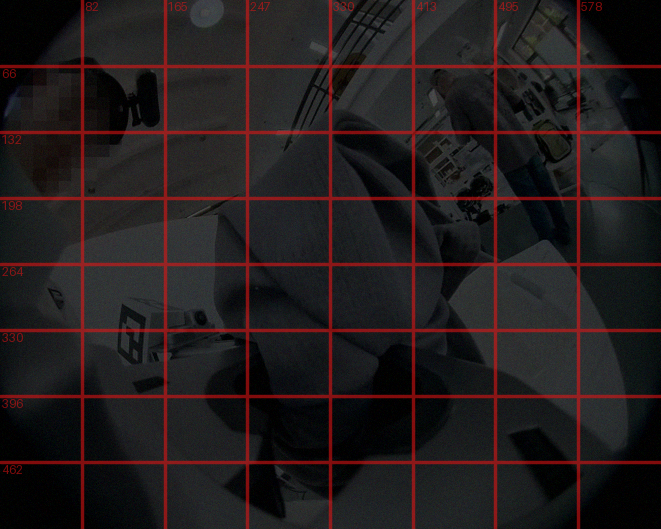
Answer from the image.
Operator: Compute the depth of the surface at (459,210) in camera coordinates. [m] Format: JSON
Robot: {"result_m": 1.9}
